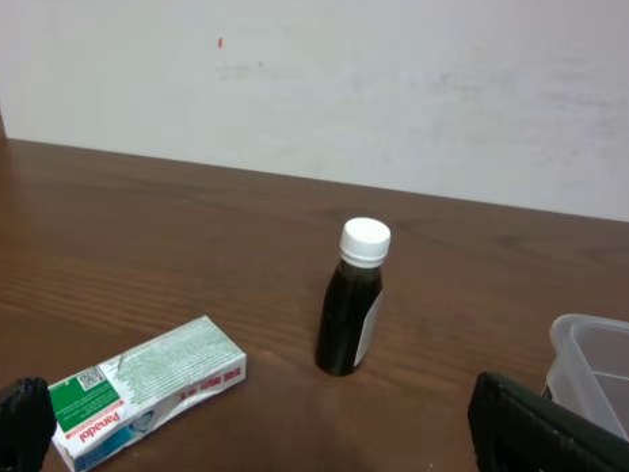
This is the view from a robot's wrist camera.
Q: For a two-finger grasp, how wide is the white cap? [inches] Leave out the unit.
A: 1.1
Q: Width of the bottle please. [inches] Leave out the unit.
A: 1.4
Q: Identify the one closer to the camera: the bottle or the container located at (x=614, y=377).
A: container
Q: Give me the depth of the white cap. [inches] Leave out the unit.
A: 10.7
